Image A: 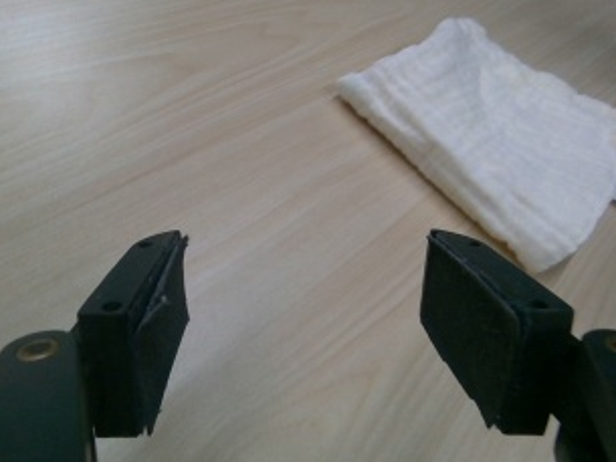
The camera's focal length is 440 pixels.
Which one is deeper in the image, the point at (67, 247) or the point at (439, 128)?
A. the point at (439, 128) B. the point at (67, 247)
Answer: A.
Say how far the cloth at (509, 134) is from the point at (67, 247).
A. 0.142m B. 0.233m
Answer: B.
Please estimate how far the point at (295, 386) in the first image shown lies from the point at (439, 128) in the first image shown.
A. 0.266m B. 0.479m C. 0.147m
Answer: C.
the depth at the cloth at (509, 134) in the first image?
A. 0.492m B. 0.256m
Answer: B.
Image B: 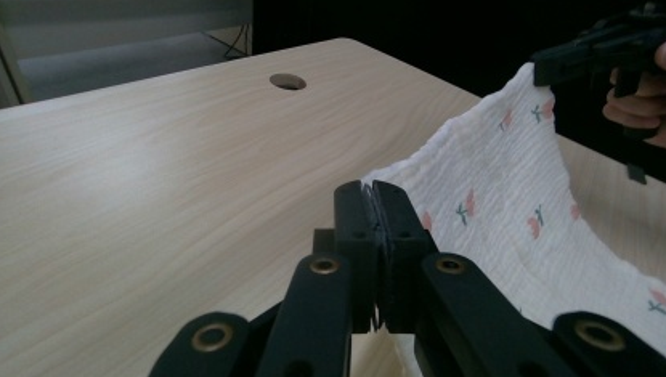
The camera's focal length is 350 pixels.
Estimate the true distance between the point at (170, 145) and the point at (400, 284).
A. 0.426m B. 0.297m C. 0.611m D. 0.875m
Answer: B.
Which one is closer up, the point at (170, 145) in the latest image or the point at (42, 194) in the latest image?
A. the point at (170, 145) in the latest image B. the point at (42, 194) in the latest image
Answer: B.
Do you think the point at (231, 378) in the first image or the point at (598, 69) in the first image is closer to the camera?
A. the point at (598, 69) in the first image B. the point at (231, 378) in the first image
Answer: B.
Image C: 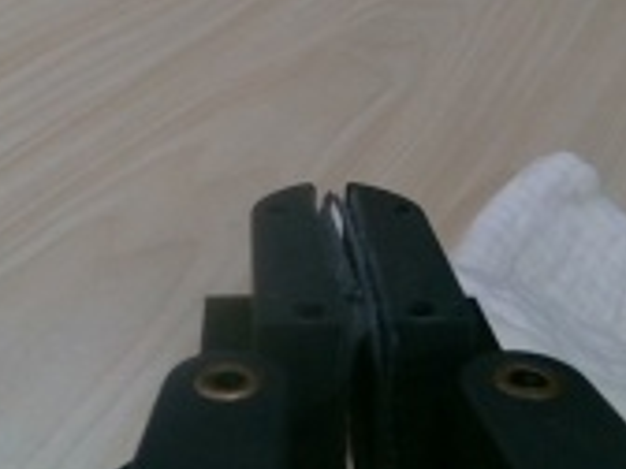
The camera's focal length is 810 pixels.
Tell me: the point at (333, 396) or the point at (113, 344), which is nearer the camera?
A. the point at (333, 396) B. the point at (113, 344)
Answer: A.
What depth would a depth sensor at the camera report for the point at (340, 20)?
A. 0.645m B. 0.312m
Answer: B.
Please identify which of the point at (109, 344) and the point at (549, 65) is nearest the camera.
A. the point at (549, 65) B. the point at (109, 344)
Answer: B.
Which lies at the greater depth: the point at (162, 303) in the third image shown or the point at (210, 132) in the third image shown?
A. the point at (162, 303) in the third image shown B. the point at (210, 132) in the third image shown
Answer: B.
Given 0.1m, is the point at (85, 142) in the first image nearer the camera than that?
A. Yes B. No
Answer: B.
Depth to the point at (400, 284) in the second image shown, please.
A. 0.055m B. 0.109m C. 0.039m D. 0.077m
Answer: D.
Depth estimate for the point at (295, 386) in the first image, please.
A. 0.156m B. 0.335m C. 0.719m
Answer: A.
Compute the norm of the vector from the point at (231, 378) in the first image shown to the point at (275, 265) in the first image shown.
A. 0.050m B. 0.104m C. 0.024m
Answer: A.
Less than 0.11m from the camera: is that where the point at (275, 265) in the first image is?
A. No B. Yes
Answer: A.
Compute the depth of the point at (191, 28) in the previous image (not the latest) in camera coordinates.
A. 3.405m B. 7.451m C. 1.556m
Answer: C.
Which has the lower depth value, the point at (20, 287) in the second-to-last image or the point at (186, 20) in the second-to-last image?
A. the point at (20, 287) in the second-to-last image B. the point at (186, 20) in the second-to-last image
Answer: A.
